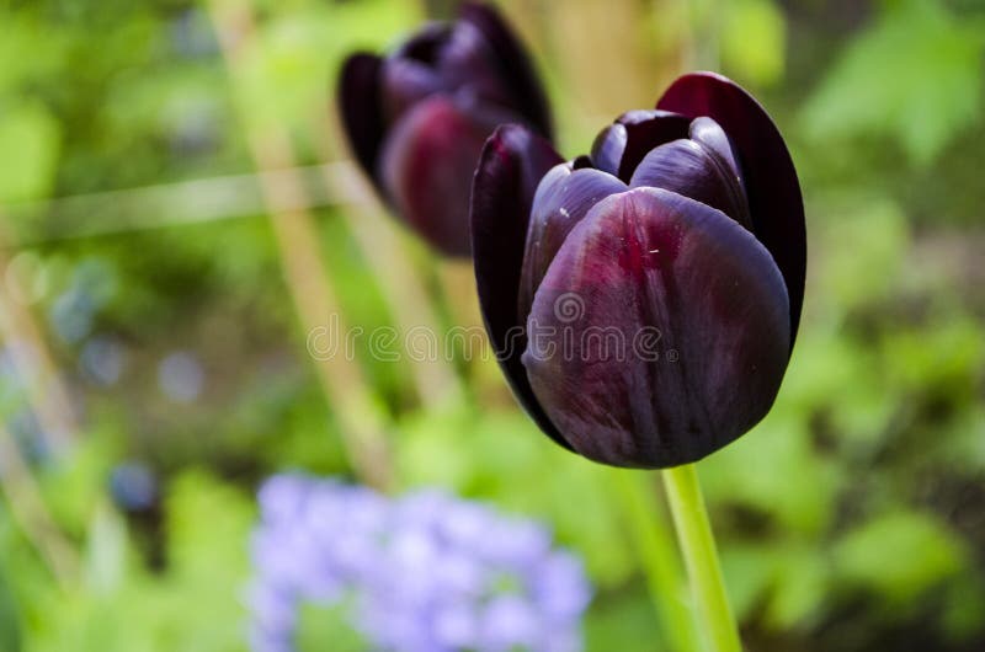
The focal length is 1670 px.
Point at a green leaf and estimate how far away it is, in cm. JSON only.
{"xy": [899, 555], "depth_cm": 52.5}
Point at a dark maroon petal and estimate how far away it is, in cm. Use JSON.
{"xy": [506, 247], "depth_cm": 26.8}
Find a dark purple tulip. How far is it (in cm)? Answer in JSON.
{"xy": [645, 276], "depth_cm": 25.4}
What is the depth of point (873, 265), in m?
0.60
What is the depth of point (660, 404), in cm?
25.9
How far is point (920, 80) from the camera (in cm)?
41.9
